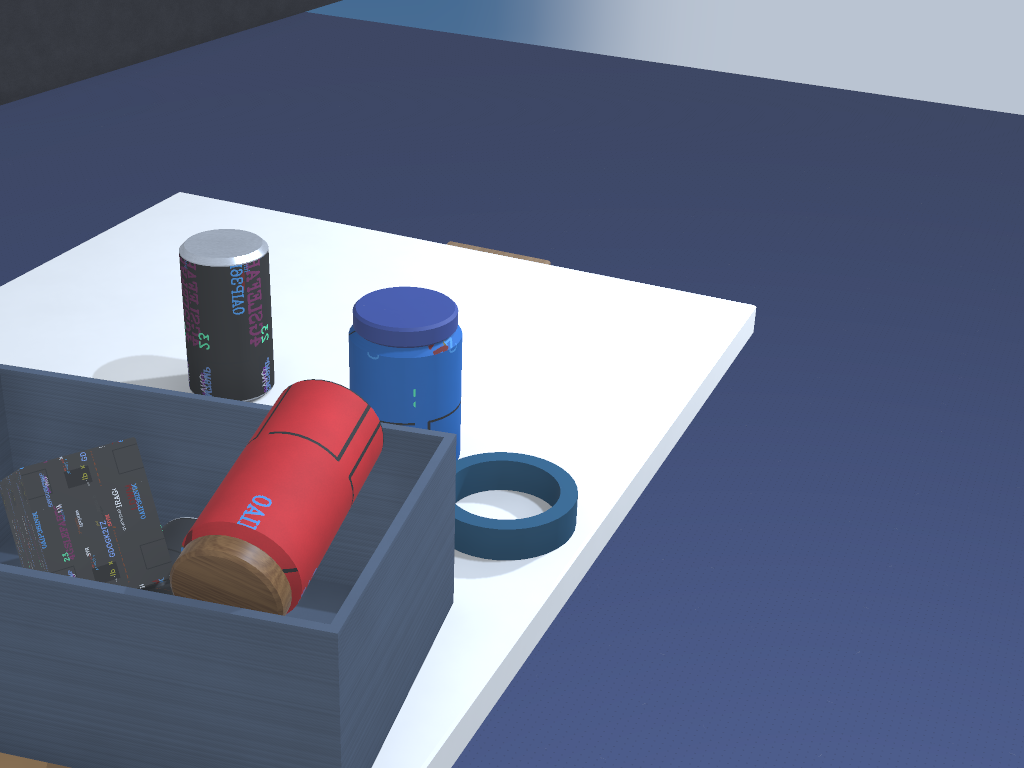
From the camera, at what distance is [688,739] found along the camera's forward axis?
6.836 feet

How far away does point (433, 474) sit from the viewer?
2.739 ft

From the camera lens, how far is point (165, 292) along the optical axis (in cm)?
133.0

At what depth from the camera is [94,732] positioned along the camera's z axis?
771 mm

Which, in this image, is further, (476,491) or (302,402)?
(476,491)

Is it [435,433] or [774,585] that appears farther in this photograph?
[774,585]

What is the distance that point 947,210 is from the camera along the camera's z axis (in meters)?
4.00

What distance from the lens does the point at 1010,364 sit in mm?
3174

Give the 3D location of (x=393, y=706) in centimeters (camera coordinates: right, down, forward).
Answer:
(-6.5, 17.7, 82.1)

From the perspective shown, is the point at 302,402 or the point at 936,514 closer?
the point at 302,402

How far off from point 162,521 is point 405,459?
178mm

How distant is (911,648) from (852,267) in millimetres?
1519

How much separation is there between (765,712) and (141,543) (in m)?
1.49

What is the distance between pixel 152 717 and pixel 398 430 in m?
0.22

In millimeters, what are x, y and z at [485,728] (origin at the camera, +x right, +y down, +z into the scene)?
(-37, 482, 2090)

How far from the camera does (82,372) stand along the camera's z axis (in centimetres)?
118.8

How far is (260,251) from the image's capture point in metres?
1.11
